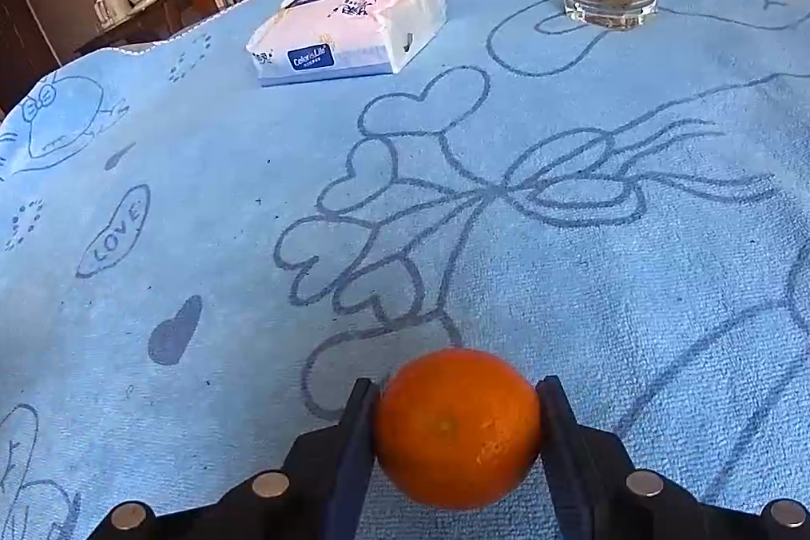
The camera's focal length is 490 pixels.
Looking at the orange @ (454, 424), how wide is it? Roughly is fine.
approximately 4 cm
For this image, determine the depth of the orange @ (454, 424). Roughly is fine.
approximately 9 cm
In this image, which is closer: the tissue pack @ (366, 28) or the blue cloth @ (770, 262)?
the blue cloth
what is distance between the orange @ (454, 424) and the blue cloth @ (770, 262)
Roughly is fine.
approximately 13 cm
